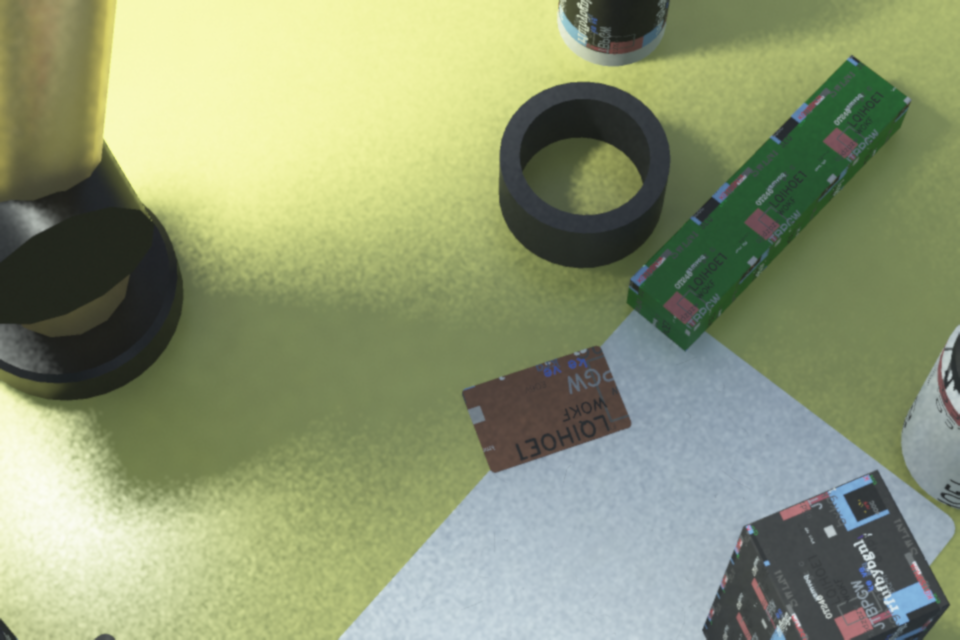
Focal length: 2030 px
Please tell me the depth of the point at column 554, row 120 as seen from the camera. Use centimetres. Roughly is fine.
121
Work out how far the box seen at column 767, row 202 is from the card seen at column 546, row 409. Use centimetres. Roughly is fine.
18
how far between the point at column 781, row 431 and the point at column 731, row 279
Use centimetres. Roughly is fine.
9
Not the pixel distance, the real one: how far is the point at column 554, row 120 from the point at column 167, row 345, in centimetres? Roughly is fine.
26
